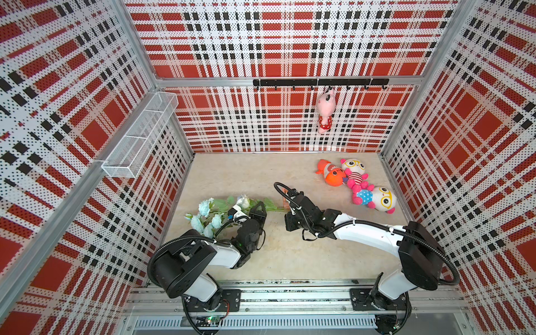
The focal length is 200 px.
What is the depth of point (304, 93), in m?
0.986
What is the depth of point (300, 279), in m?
0.809
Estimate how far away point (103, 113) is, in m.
0.662
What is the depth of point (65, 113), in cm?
54.8
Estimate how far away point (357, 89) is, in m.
0.972
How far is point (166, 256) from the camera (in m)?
0.466
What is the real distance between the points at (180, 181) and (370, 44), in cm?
114.1
